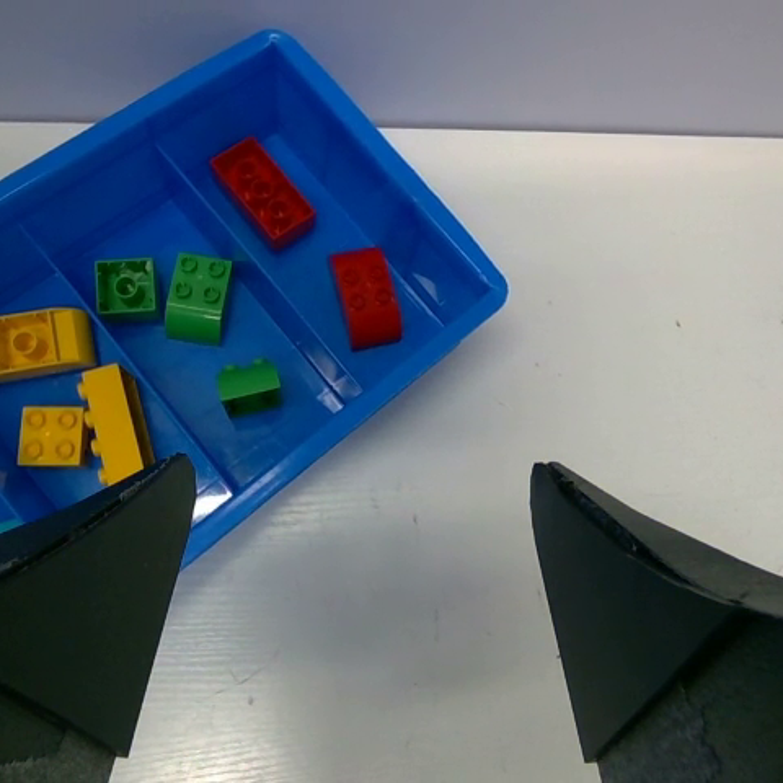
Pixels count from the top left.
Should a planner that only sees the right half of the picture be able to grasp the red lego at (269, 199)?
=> no
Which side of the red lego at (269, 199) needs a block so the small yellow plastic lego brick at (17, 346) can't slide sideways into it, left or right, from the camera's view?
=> left
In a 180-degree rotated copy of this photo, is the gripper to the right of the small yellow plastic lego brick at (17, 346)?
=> no
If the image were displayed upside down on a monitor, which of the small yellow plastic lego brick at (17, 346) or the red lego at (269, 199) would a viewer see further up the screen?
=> the small yellow plastic lego brick
